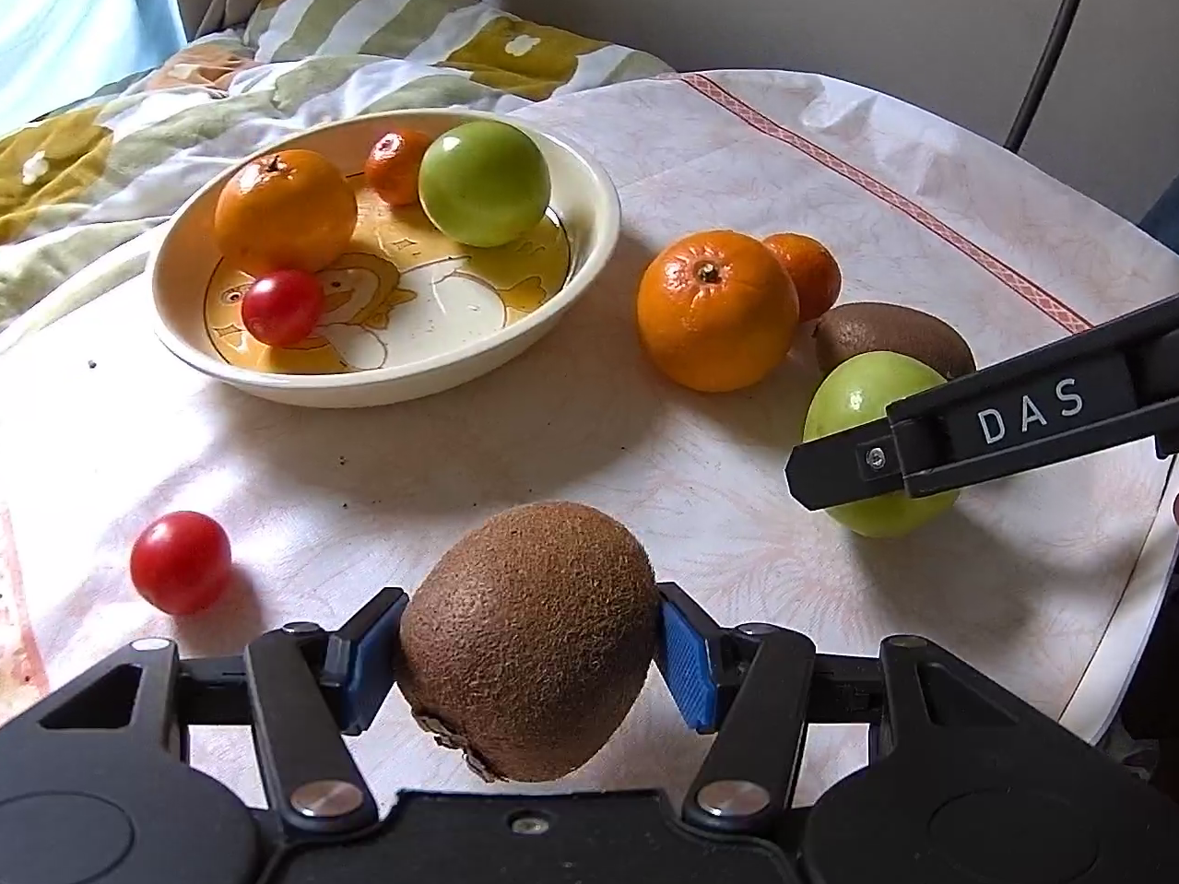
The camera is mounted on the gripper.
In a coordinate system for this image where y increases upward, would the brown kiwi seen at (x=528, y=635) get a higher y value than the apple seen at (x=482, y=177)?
no
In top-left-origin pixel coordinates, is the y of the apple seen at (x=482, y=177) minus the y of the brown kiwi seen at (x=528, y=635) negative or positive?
negative
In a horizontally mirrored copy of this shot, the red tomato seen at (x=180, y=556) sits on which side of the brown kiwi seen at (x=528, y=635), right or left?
right
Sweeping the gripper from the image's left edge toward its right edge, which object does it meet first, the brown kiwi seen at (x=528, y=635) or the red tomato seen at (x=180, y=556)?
the red tomato
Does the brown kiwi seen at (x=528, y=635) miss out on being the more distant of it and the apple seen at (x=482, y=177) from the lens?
yes
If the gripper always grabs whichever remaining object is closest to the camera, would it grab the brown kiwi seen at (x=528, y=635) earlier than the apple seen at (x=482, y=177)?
yes
